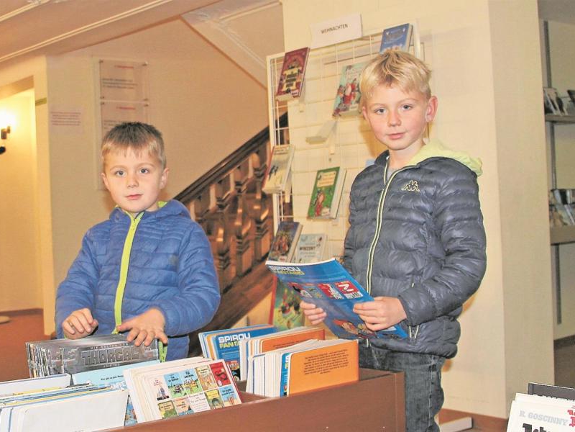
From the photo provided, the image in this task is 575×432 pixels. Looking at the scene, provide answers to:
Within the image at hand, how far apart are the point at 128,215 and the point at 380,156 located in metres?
0.71

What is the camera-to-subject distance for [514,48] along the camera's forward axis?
3.56m

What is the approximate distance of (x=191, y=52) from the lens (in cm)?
722

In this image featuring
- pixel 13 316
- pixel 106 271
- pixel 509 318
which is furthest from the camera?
pixel 13 316

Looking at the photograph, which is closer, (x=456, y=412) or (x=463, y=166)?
(x=463, y=166)

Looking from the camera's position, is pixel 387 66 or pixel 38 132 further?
pixel 38 132

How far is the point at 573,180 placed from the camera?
6139 mm

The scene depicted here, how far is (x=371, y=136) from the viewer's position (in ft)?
12.6

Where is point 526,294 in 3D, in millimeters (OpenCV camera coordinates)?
(1100, 359, 3573)

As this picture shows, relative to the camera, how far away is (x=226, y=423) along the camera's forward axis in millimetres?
1436

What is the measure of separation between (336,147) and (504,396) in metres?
1.46

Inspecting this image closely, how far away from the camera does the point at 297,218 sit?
4332mm

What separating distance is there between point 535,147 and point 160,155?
2166 millimetres

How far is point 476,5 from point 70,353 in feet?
8.57

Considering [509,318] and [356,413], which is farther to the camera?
[509,318]

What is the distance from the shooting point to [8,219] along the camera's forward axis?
914 centimetres

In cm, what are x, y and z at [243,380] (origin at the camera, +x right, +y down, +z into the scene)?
(-10, 37, 174)

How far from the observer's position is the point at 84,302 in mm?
2063

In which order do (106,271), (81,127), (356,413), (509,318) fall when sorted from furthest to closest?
(81,127)
(509,318)
(106,271)
(356,413)

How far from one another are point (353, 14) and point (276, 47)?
6.50 feet

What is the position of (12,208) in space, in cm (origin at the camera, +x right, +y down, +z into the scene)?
(-324, -9, 917)

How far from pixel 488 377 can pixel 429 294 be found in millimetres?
1915

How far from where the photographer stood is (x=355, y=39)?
3.73 metres
